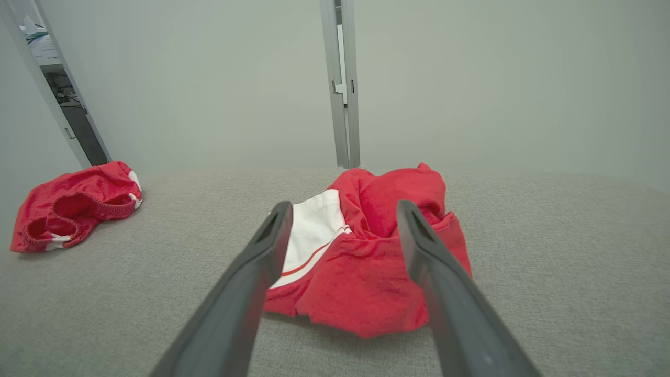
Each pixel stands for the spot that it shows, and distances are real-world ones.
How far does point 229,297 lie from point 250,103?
0.85 meters

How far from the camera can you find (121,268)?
0.31 metres

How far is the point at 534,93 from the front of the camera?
639 millimetres

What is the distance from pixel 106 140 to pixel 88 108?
0.442 ft

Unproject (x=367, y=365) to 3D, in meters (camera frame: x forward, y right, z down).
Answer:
(0.193, 0.025, 0.134)

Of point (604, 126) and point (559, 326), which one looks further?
point (604, 126)

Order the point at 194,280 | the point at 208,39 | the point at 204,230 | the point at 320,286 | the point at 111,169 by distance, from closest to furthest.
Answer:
the point at 320,286
the point at 194,280
the point at 204,230
the point at 111,169
the point at 208,39

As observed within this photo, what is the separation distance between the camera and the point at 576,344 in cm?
18.6

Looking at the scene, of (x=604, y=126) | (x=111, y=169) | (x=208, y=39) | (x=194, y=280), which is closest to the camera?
(x=194, y=280)

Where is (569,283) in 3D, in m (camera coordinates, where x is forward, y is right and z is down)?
(0.231, 0.217, 0.088)

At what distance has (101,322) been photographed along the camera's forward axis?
0.25 meters

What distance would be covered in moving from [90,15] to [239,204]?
0.98 metres

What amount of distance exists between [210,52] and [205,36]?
0.04 metres

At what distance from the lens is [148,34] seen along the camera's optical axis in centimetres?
79.1

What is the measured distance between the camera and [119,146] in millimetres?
1040

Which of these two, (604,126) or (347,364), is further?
(604,126)

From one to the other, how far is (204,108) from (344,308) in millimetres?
895

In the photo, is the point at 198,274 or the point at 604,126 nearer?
the point at 198,274

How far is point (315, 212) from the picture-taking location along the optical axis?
25.6 centimetres

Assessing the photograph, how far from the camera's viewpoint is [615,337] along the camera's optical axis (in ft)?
0.61

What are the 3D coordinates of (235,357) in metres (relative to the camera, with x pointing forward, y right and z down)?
(0.058, -0.022, 0.038)

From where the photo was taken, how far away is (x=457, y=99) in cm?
68.7
